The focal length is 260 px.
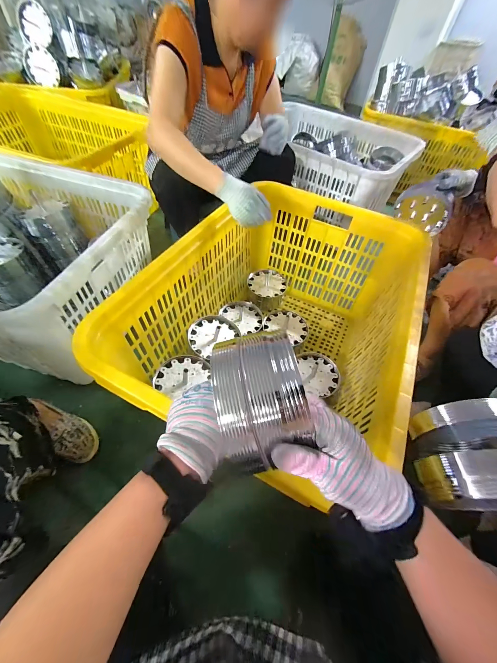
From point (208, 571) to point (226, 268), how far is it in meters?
0.818

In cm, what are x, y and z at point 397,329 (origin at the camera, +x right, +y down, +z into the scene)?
(31.5, -0.3, 55.3)

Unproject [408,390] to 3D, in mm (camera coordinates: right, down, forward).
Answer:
(271, 100, 443)

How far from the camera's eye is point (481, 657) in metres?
0.225

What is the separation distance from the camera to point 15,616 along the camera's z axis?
0.624 ft

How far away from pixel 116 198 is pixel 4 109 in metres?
1.102

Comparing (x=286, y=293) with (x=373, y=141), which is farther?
(x=373, y=141)

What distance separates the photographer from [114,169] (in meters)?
1.105

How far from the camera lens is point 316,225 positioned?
0.921 metres

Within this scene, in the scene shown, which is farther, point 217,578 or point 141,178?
point 141,178

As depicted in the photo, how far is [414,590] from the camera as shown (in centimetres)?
24.9

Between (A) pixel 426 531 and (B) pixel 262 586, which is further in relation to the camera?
(B) pixel 262 586

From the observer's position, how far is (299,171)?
1212 mm

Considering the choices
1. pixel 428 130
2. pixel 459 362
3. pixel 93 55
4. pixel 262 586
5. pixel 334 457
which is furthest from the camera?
pixel 428 130

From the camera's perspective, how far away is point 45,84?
1.371 metres

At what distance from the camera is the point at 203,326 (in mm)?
811

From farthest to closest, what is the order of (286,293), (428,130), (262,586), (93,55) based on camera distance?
(428,130)
(93,55)
(286,293)
(262,586)

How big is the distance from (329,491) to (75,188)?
109.6 centimetres

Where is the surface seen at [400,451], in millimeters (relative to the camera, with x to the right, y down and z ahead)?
(226, 179, 389)

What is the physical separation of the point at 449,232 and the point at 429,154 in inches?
44.95

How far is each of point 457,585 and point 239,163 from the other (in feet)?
3.838

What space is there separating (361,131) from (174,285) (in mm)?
1584

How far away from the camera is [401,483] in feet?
0.824
